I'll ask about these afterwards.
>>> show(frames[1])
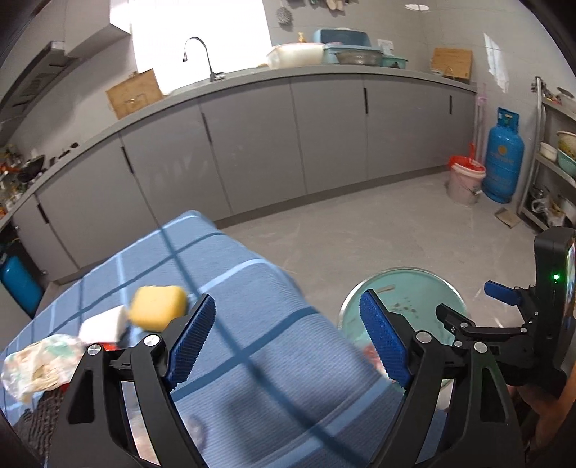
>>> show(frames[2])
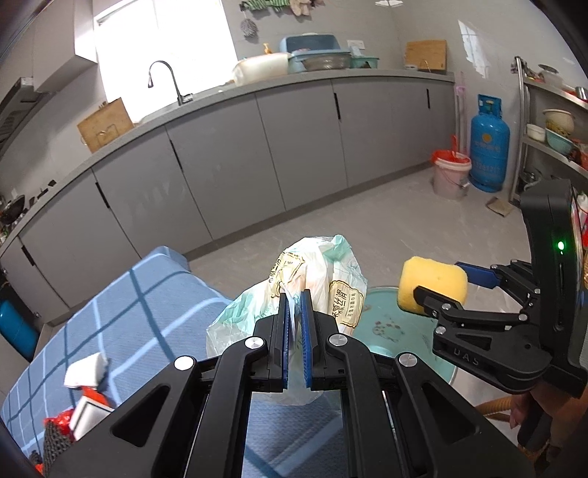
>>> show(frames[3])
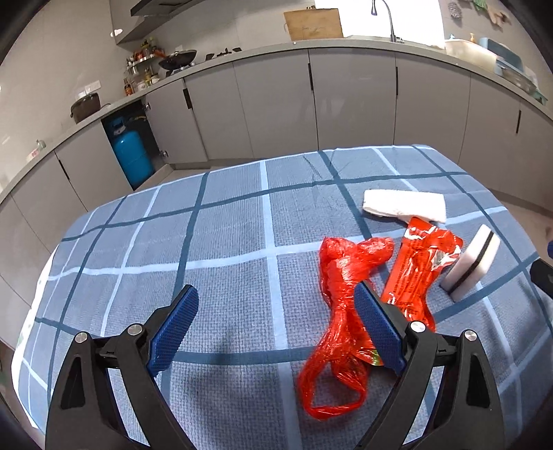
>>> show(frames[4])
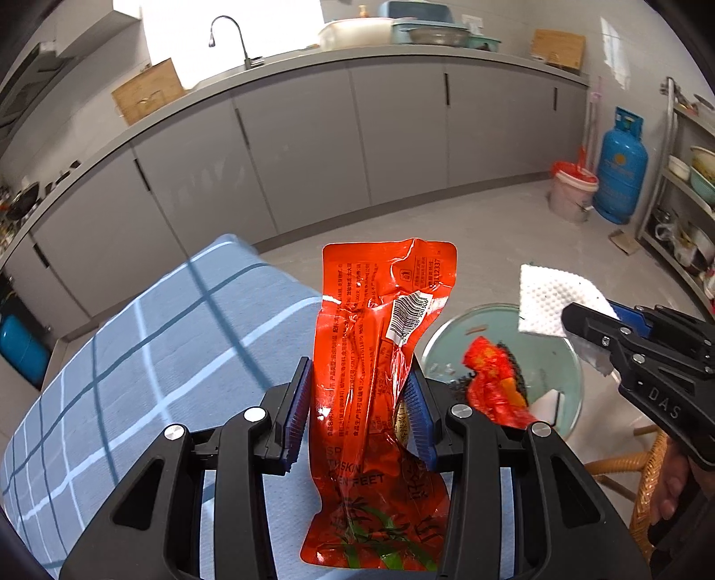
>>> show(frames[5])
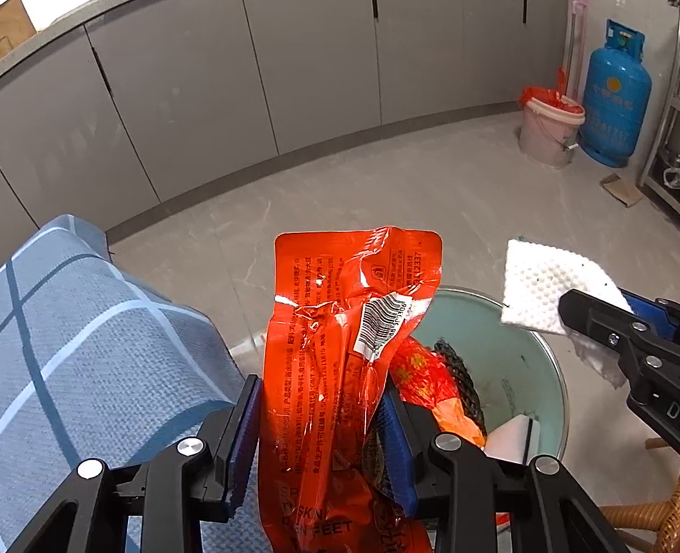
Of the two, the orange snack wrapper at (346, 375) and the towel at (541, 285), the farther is the towel.
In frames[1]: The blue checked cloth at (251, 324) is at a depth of 8 inches.
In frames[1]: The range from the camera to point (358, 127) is 42 inches.
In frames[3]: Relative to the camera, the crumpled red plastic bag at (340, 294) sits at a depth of 6 inches.
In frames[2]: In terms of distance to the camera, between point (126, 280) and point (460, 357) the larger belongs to point (126, 280).
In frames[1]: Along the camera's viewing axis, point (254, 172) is 42 inches out.
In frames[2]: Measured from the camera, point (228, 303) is 11 inches away.
